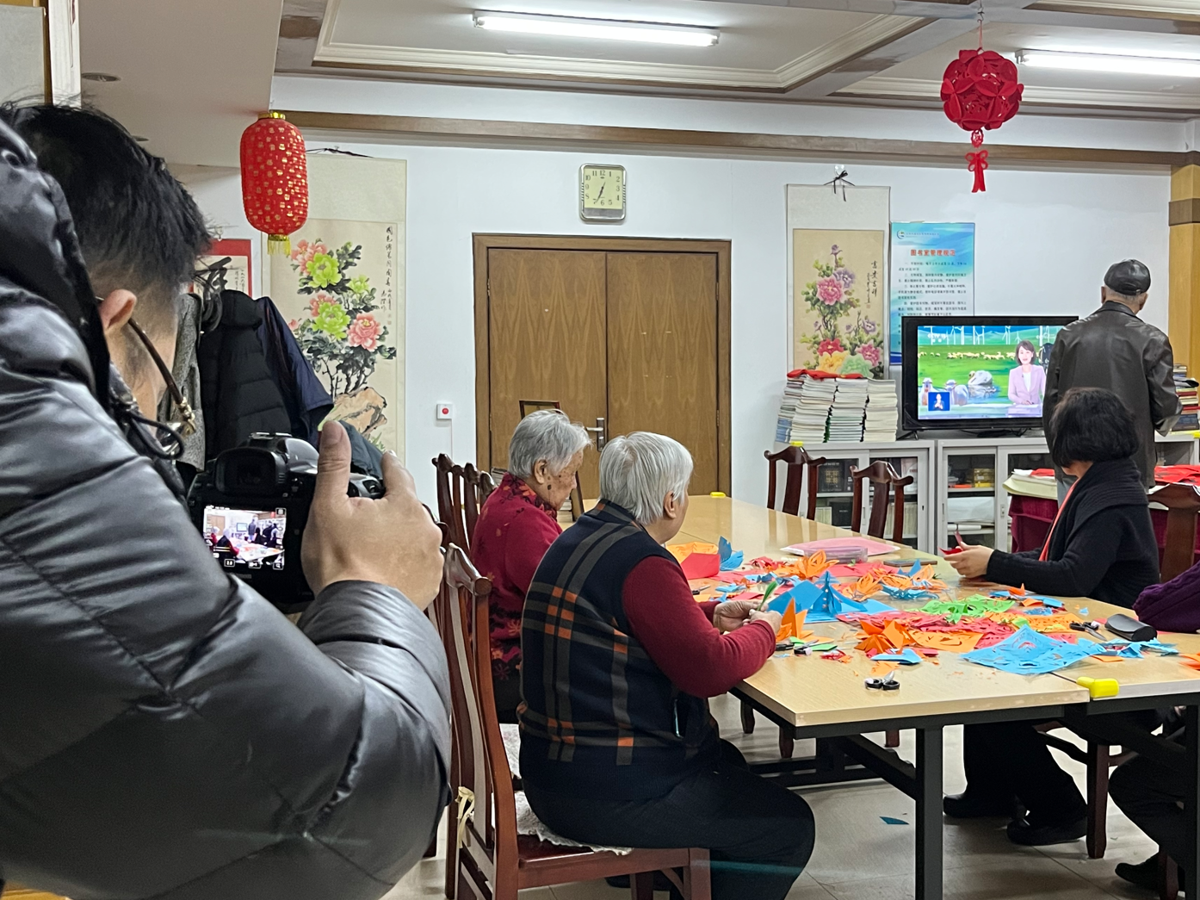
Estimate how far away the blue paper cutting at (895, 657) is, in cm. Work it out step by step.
Edges: (869, 656), (921, 656)
Physical size ≈ 10.5 cm
Size in pixels = 921 - 869 = 52 px
Focal length ≈ 1240 px
Depth = focal length × physical size / size in pixels = 1240 × 10.5 / 52 = 250.4 cm
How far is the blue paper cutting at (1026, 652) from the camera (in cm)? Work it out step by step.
Edges: (963, 657), (1105, 649)
Physical size ≈ 28.9 cm
Size in pixels = √((1105 - 963)² + (657 - 649)²) = 142 px
Depth = focal length × physical size / size in pixels = 1240 × 28.9 / 142 = 252.4 cm
